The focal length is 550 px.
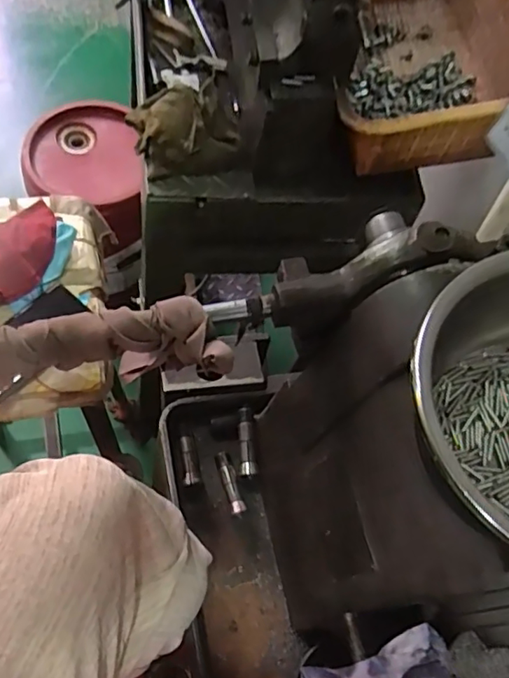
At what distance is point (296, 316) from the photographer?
45.1 centimetres

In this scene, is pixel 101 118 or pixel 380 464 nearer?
pixel 380 464

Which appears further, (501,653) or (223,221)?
(223,221)

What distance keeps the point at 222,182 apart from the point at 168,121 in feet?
0.317

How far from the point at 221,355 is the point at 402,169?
0.549 meters

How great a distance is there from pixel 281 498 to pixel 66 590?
29.8 cm

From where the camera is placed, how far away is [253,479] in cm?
59.5

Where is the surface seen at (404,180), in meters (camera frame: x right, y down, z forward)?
(0.190, -0.191, 0.870)

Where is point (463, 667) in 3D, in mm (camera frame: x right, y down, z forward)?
(146, 229, 366)

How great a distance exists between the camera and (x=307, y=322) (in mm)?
461

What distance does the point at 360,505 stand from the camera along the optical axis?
419 millimetres

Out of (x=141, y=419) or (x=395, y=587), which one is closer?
(x=395, y=587)

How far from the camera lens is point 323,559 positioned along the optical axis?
0.461 metres

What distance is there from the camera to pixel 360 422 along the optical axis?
0.425m

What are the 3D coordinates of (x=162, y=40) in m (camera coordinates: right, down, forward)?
(-0.152, -0.426, 0.971)

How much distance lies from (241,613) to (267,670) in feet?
0.196

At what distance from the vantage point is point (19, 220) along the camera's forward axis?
0.704m

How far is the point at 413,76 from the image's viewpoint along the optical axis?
95.0 centimetres

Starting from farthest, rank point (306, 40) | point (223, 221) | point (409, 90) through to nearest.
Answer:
point (409, 90)
point (223, 221)
point (306, 40)

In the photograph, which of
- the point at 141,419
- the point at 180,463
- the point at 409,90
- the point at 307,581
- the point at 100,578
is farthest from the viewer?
the point at 141,419

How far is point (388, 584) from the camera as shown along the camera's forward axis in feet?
1.254

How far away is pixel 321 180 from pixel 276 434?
42.4 centimetres

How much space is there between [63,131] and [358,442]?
1126 mm
